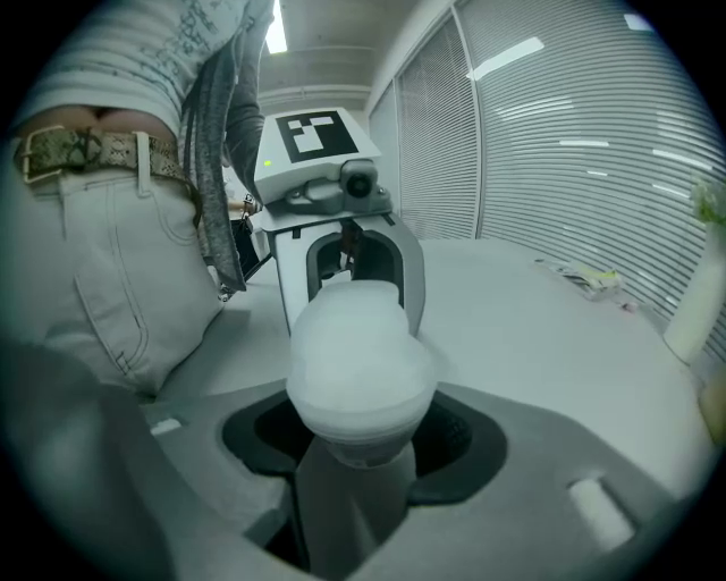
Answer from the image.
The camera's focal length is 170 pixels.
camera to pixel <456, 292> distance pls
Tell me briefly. Pixel <456, 292> is at a depth of 0.250 m.
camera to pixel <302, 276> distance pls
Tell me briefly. Pixel <302, 276> is at a depth of 0.107 m.
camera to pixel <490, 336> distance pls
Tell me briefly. Pixel <490, 336> is at a depth of 0.156 m.
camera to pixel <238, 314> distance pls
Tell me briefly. Pixel <238, 314> is at a depth of 0.225 m.
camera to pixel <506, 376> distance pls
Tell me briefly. Pixel <506, 376> is at a depth of 0.111 m.
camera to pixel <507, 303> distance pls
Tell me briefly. Pixel <507, 303> is at a depth of 0.208 m.
